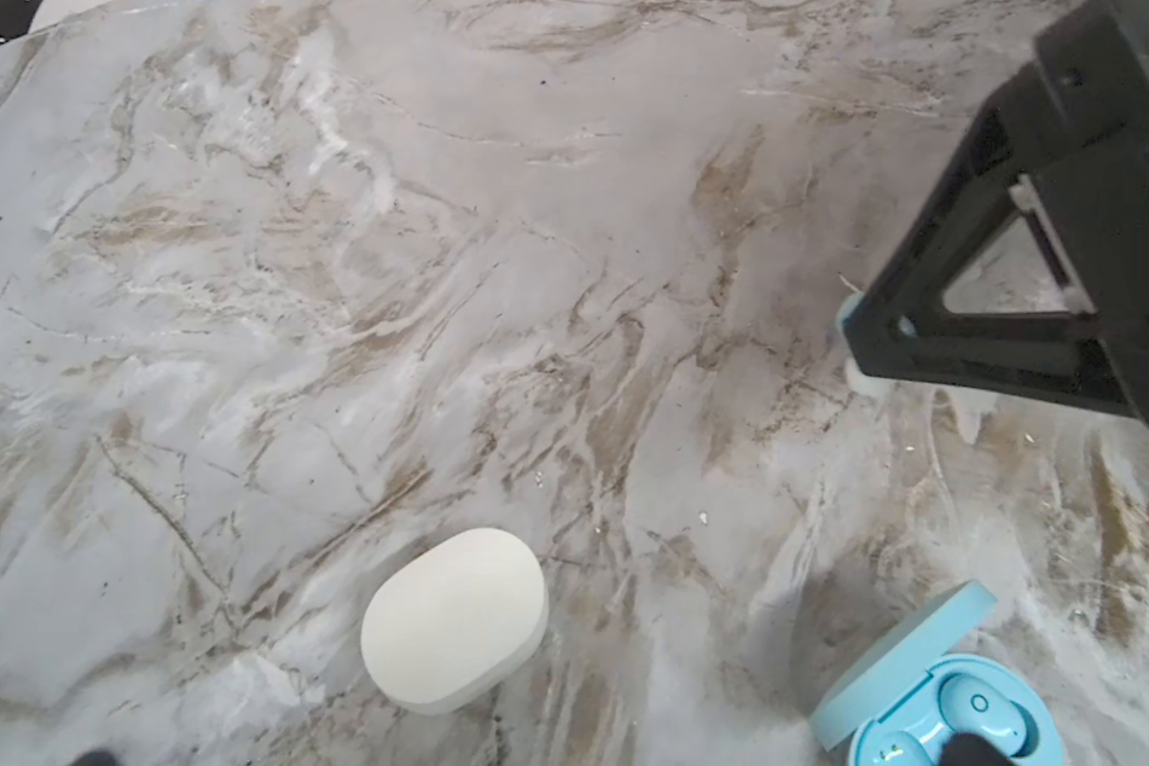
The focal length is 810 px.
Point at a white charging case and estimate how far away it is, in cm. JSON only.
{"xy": [457, 620], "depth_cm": 24.5}
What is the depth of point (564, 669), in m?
0.258
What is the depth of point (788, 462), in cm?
28.6
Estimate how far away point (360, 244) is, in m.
0.364
